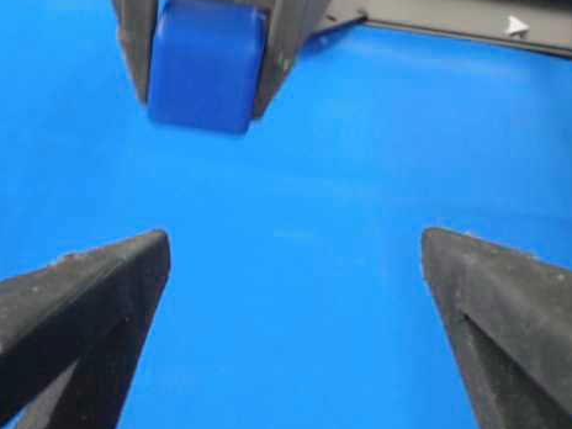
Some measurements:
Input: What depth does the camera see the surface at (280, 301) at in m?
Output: 0.499 m
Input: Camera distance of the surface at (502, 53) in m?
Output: 0.769 m
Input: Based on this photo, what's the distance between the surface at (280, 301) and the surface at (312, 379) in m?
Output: 0.059 m
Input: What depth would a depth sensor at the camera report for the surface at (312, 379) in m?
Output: 0.460 m
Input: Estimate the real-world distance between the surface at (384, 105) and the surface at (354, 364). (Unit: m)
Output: 0.275 m
